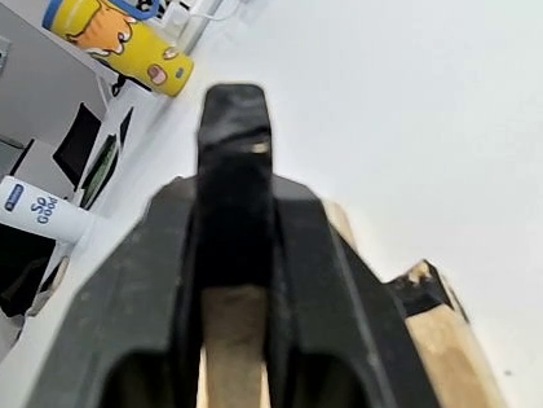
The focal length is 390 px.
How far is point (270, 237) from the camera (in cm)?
7.3
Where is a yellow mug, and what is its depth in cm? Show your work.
Position in the image: (79, 16)
Endpoints: (96, 57), (121, 9)
Size in pixels = √((121 − 96)² + (57 − 9)²) = 54 px
Actual size ≈ 7.6 cm
Distance from the camera = focal length × actual size / size in pixels = 390 × 7.6 / 54 = 54.9 cm
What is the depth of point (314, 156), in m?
0.22
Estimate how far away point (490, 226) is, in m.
0.12
